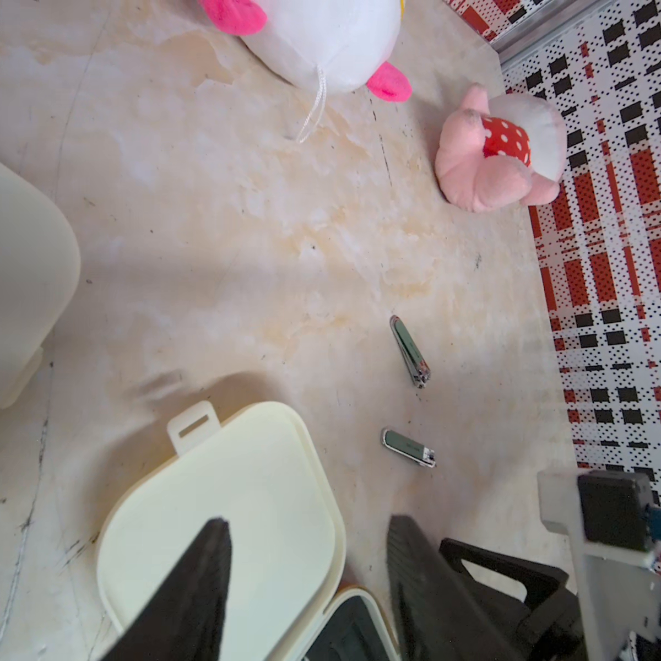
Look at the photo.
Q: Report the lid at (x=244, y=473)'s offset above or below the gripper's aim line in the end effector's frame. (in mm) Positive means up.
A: -55
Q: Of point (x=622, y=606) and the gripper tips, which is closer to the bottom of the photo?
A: point (x=622, y=606)
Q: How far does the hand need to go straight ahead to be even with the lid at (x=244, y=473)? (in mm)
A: 71
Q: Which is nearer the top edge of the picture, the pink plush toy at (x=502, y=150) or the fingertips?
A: the pink plush toy at (x=502, y=150)
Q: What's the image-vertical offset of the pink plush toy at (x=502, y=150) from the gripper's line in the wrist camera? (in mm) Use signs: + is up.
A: 70
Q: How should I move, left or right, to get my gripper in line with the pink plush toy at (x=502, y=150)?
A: right
